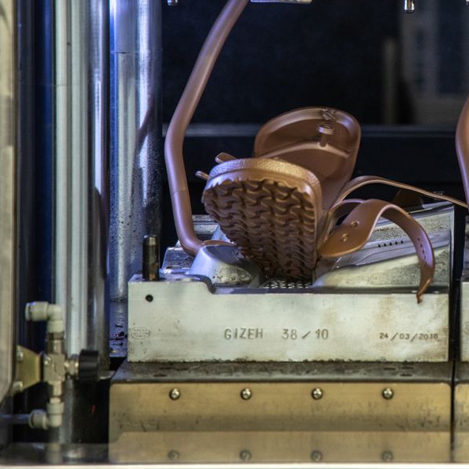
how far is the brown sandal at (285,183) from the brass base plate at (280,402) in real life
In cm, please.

15.9 cm

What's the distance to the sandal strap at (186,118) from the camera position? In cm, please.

154.0 cm

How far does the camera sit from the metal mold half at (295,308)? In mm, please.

1384 mm

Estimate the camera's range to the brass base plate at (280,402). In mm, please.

1350 mm

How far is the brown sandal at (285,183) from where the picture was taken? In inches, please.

51.9 in

